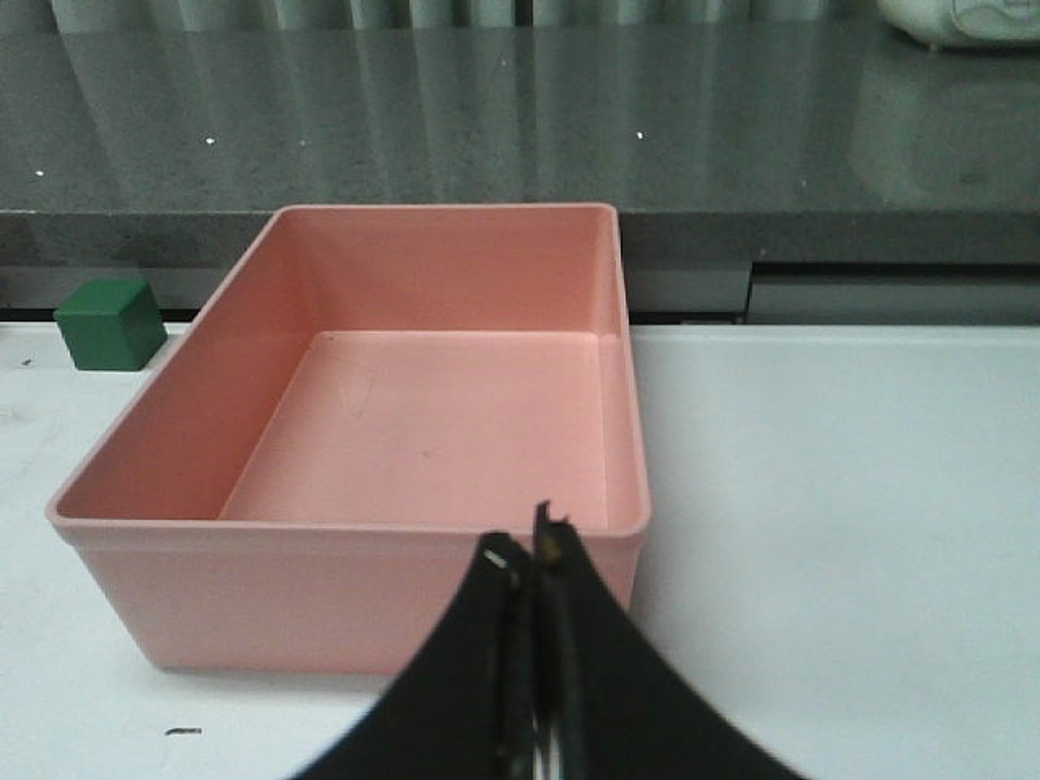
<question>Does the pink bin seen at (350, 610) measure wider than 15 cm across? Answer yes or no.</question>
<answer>yes</answer>
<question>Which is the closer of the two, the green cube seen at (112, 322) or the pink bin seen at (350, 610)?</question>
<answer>the pink bin</answer>
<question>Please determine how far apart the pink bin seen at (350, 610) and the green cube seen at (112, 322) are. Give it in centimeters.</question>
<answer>about 33.9 cm</answer>
